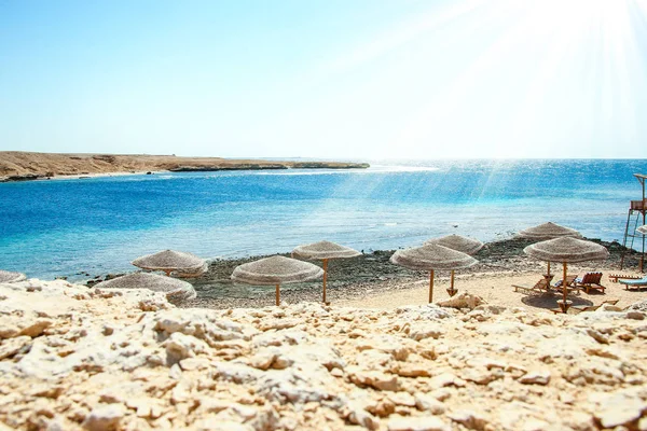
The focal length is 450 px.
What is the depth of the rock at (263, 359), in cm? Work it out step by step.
Edges: (250, 363), (277, 353)
Physical span ≈ 26.9 cm
Span in pixels = √((277 − 250)² + (363 − 353)²) = 29 px
Distance = focal length × physical span / span in pixels = 450 × 26.9 / 29 = 417.4 cm
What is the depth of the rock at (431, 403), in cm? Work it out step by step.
Edges: (414, 399), (444, 408)
Physical span ≈ 25.5 cm
Span in pixels = √((444 − 414)² + (408 − 399)²) = 31 px
Distance = focal length × physical span / span in pixels = 450 × 25.5 / 31 = 370.2 cm
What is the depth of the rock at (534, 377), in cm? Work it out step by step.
Edges: (519, 378), (550, 379)
Physical span ≈ 27.3 cm
Span in pixels = √((550 − 519)² + (379 − 378)²) = 31 px
Distance = focal length × physical span / span in pixels = 450 × 27.3 / 31 = 396.3 cm
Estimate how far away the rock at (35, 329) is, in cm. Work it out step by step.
Edges: (19, 335), (48, 320)
Physical span ≈ 35.1 cm
Span in pixels = √((48 − 19)² + (335 − 320)²) = 33 px
Distance = focal length × physical span / span in pixels = 450 × 35.1 / 33 = 478.6 cm
